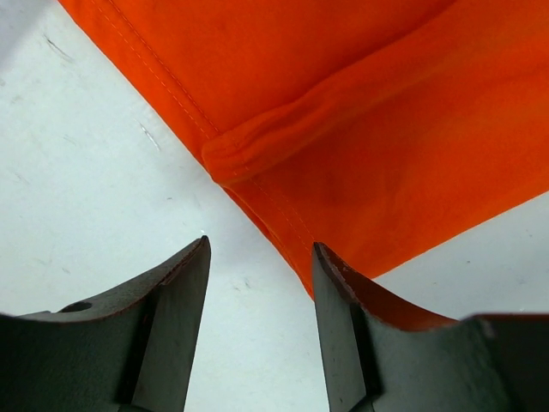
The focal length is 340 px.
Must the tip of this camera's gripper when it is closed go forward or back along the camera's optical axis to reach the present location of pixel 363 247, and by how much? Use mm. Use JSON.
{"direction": "forward", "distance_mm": 34}

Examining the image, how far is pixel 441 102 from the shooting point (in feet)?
0.49

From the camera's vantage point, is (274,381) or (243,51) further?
(274,381)

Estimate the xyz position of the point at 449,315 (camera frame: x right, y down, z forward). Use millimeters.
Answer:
(111, 67, 209)

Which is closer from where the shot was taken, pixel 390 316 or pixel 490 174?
pixel 390 316

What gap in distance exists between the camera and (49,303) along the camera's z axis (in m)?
0.23

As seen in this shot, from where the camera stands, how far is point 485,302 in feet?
0.67

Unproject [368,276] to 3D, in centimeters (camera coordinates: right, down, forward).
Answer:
(5.4, 3.9, 19.1)

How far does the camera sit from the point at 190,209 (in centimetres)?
18.8

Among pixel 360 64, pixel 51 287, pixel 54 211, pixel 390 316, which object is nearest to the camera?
pixel 390 316

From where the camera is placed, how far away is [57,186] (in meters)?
0.19

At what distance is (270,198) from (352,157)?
46 millimetres

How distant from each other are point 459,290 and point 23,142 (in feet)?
0.85

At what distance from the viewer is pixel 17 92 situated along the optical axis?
16.5cm

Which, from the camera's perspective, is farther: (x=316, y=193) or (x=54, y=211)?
(x=54, y=211)

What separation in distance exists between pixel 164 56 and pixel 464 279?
0.667 feet

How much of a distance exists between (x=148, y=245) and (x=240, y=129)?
9.2cm

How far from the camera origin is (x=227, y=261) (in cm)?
20.2

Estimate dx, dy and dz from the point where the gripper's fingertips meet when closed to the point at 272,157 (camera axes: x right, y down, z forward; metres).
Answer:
(0.006, -0.041, 0.005)

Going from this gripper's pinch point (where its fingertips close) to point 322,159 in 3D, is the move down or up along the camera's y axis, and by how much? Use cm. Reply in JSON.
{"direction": "up", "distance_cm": 4.2}

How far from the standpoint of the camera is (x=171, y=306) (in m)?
0.10

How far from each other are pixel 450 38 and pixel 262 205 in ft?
0.36

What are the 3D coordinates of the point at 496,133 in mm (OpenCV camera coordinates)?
(103, -35, 153)

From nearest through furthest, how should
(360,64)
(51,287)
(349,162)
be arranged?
(360,64) < (349,162) < (51,287)

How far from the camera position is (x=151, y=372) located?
0.08 meters

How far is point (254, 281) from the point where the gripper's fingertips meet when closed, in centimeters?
6.4

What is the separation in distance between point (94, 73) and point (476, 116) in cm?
17.9
